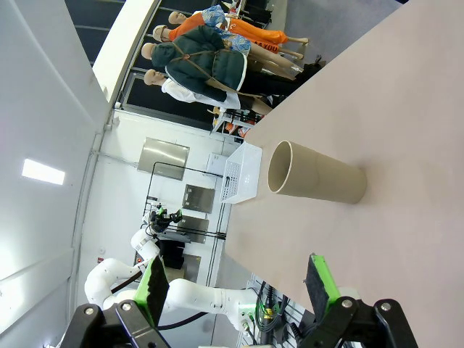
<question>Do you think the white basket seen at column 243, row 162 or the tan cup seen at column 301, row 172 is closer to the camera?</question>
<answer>the tan cup</answer>
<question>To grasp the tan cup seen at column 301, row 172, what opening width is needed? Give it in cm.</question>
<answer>7.0 cm</answer>
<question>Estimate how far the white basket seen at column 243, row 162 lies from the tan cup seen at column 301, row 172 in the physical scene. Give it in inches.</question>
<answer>23.1 in</answer>
